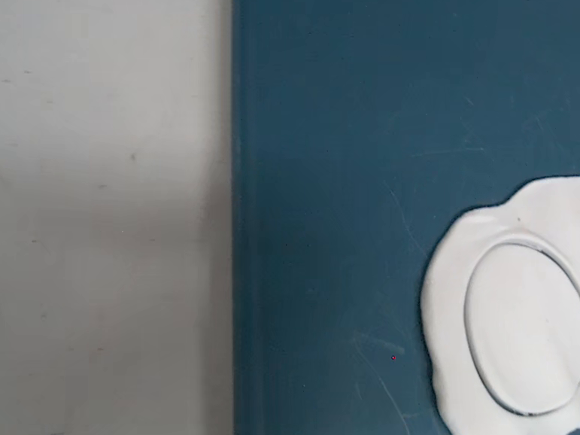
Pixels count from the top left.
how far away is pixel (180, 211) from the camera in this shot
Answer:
187 mm
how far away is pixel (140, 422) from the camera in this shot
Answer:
168 mm
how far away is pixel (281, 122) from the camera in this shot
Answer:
197 mm
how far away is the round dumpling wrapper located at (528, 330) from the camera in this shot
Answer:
192 mm
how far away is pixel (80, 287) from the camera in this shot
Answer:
175 mm
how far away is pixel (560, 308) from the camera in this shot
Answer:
198 mm
